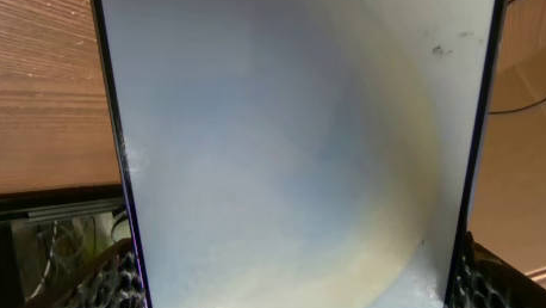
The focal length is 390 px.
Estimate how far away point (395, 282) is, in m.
0.088
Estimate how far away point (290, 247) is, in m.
0.087
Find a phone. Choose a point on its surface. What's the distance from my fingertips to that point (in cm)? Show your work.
Where the fingertips would meet: at (300, 258), depth ≈ 9.5 cm
Phone: at (298, 20), depth ≈ 7.2 cm
Ahead = object depth - fingertip depth = 7.2 - 9.5 = -2.3 cm
Right of the fingertips ≈ 0.0 cm
Down from the fingertips ≈ -5.2 cm
Total distance = √(ahead² + right² + down²) = √((-2.3)² + 0.0² + (-5.2)²) = 5.7 cm
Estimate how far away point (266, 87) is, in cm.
7.6
